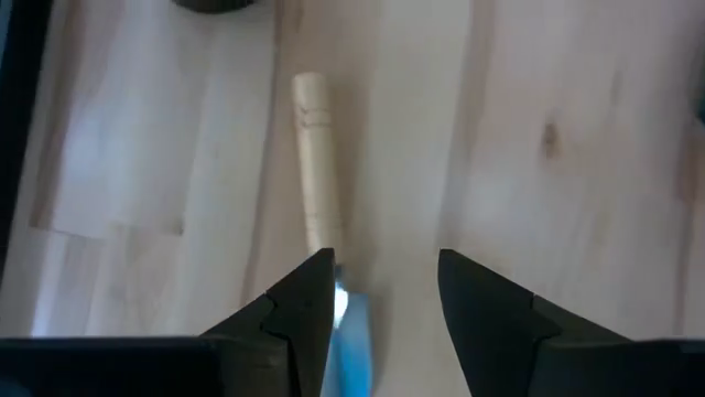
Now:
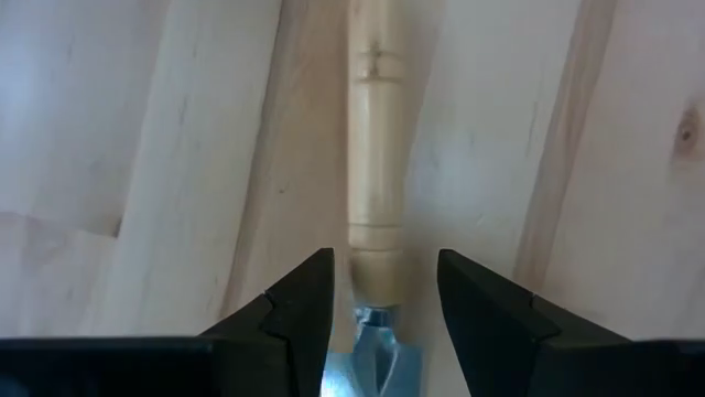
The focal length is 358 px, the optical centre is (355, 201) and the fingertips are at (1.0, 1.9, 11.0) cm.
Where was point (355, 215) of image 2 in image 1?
[308, 211]
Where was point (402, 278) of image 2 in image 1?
[347, 246]
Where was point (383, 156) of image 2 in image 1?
[322, 172]
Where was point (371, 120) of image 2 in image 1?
[312, 150]
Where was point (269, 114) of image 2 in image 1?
[265, 149]
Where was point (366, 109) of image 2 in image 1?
[308, 144]
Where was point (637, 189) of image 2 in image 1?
[518, 179]
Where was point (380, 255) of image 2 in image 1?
[326, 232]
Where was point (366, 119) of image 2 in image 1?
[308, 150]
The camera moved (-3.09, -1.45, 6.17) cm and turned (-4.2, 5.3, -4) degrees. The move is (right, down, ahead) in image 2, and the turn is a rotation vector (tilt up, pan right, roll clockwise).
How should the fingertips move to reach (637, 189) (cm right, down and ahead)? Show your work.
Same point in image 1: (518, 179)
Lens distortion: small
Corrected for the turn = (518, 179) rotated by (4.2, -5.3, 4) degrees = (482, 164)
Shift in x = 482 − 637 = -155 px
Pixels from centre = 482 − 355 = 127 px
Depth = (focal length × move right − pixels from centre × move ahead) ÷ shift = (358 × (-3.09) − 127 × 6.17) ÷ (-155) = (-1106.22 − 783.59) ÷ (-155) = -1889.81 ÷ (-155) = 12.2 cm
Right of the camera = (x − centre x) × depth ÷ focal length = (637 − 355) × 12.2 ÷ 358 = 9.6 cm
Down from the camera = (y − centre y) × depth ÷ focal length = (189 − 201) × 12.2 ÷ 358 = -0.4 cm
Offset = (right, down, depth) − fingertips = (9.6, -0.4, 12.2) − (1.0, 1.9, 11.0) = (8.6, -2.3, 1.2) cm
Between the fingers? no
